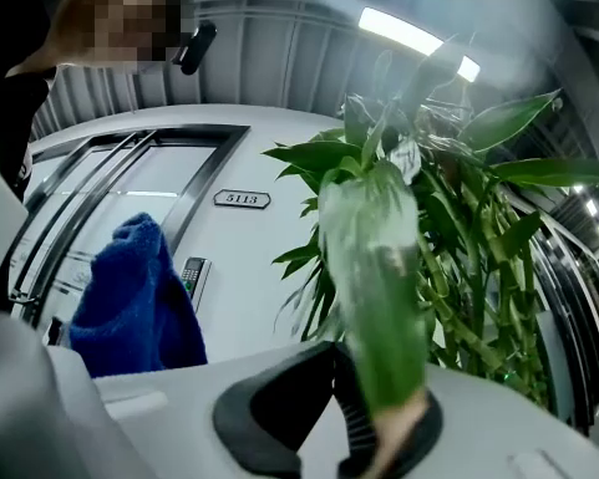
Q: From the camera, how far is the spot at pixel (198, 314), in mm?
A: The depth is 553 millimetres.
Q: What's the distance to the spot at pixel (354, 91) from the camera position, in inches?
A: Depth: 64 inches.
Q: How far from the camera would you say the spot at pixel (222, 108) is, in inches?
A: It's about 67 inches away.
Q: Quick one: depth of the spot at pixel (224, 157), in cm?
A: 106 centimetres from the camera.
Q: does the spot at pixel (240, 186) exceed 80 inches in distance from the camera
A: no
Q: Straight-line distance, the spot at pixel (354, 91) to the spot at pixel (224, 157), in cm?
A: ~154 centimetres
